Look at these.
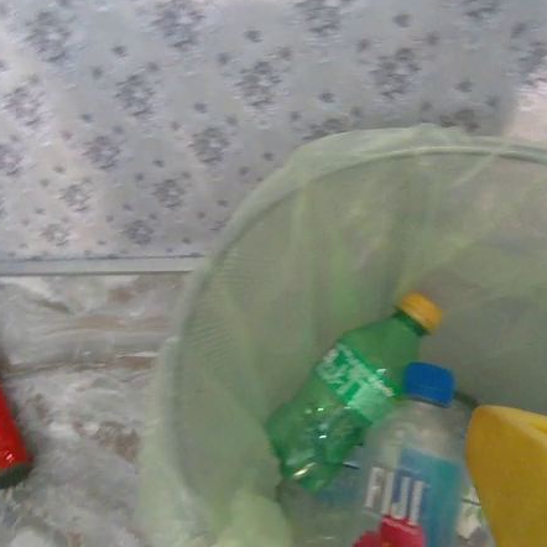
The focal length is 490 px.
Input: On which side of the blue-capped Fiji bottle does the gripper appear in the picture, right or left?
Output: left
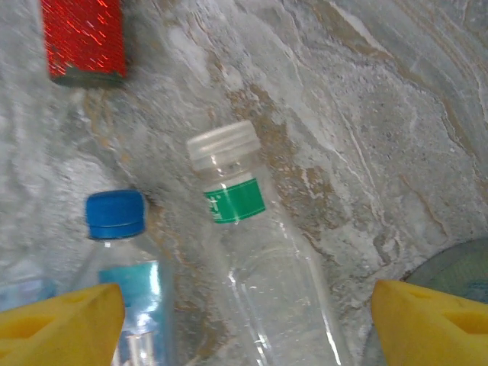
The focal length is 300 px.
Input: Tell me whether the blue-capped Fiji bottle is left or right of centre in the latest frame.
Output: left
